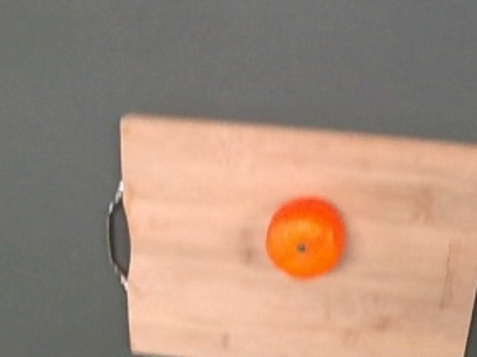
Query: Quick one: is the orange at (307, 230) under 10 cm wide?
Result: Yes
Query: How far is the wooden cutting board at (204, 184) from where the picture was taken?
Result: The estimated depth of the wooden cutting board at (204, 184) from the camera is 57.5 cm.
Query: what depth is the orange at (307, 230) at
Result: The orange at (307, 230) lies at roughly 52.5 cm from the camera.
